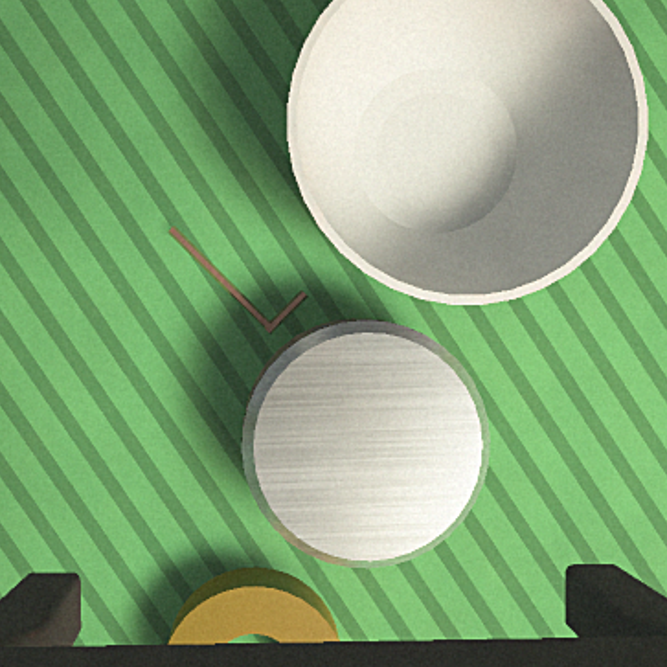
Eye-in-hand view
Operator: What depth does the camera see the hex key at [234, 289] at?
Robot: 27 cm
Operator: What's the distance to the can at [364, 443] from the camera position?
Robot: 24 cm
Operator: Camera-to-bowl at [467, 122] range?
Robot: 27 cm
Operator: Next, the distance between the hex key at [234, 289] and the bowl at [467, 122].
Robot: 11 cm
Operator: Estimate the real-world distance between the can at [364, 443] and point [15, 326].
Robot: 14 cm
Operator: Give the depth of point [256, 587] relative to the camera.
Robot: 26 cm
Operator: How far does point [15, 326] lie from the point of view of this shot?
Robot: 26 cm
